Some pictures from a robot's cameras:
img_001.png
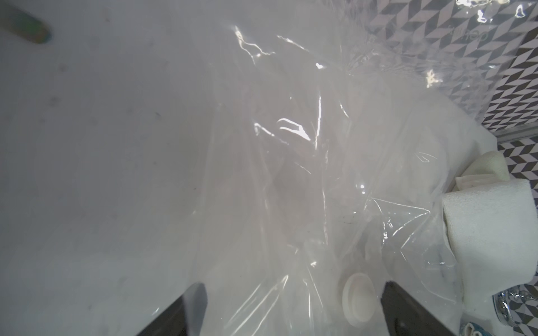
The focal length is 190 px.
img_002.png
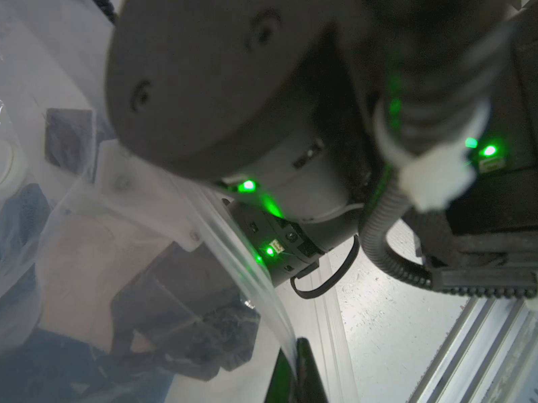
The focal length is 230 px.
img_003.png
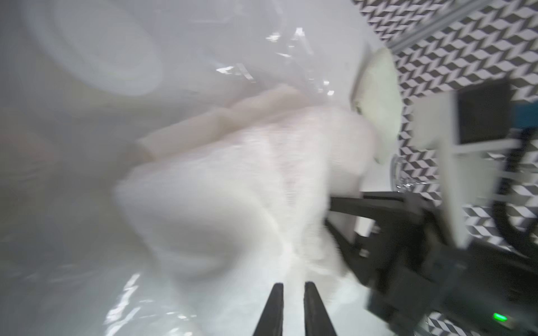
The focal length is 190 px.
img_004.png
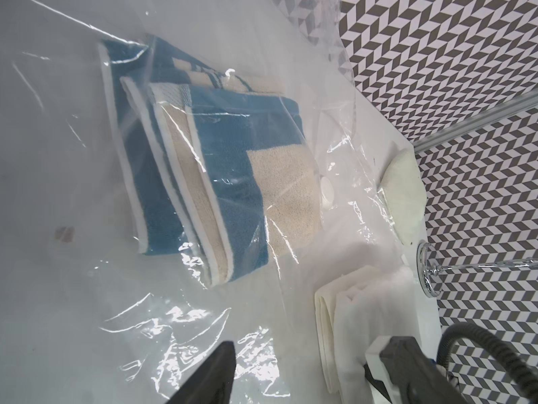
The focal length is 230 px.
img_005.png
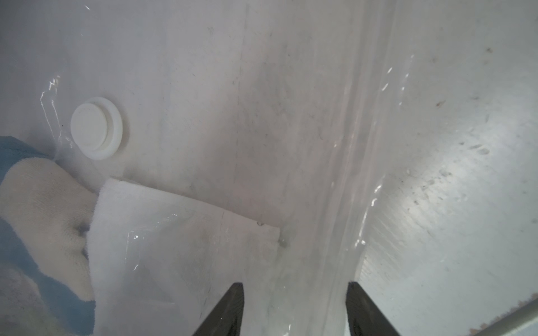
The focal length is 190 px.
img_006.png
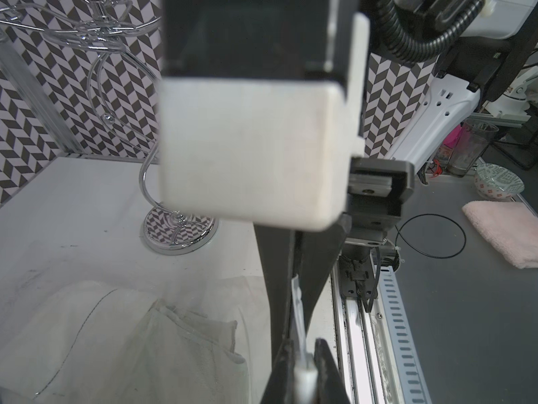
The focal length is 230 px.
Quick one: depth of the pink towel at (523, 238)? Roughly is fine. 45 cm
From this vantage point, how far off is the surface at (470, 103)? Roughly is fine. 28 cm
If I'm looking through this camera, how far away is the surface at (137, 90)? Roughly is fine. 58 cm
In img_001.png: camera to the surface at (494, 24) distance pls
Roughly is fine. 29 cm
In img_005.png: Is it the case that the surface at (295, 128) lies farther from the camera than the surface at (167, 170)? No
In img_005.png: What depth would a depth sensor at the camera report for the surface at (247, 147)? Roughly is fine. 13 cm
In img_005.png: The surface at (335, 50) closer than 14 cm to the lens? Yes
